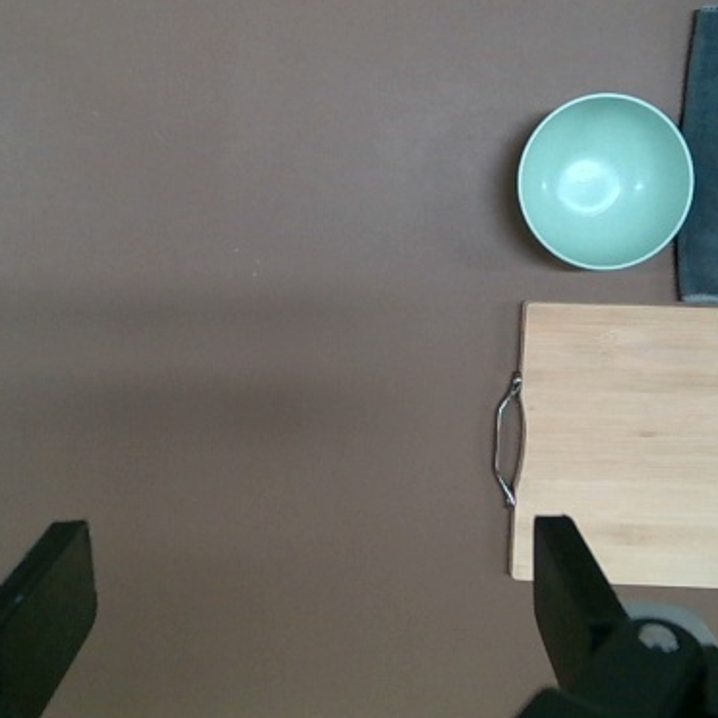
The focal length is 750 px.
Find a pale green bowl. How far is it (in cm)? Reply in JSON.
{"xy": [606, 175], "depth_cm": 60.1}
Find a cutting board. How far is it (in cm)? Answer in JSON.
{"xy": [672, 451], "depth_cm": 61.9}
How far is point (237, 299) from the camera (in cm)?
62.8
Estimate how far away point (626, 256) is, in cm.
58.1
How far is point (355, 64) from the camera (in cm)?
61.1
